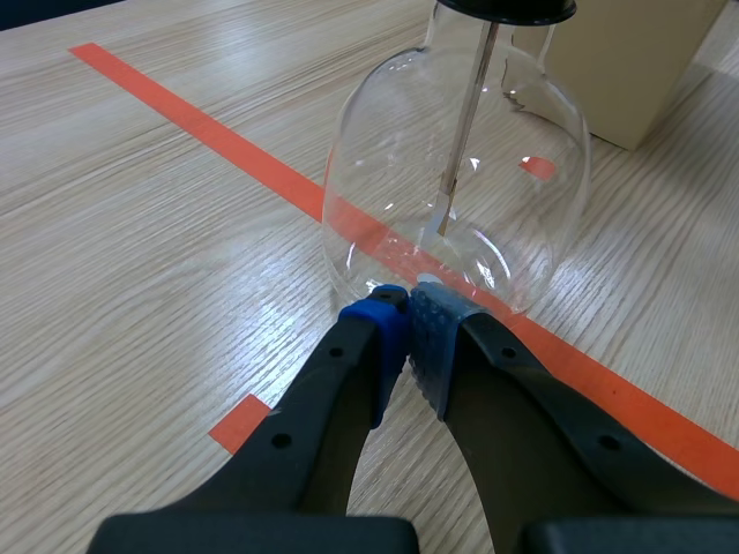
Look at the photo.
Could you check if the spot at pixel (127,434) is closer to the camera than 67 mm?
no

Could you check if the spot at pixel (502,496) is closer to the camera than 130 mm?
yes

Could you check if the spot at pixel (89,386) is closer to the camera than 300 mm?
yes

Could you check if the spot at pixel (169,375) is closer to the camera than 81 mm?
no

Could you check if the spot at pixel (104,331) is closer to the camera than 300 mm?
yes

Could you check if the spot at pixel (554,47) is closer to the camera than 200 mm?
no

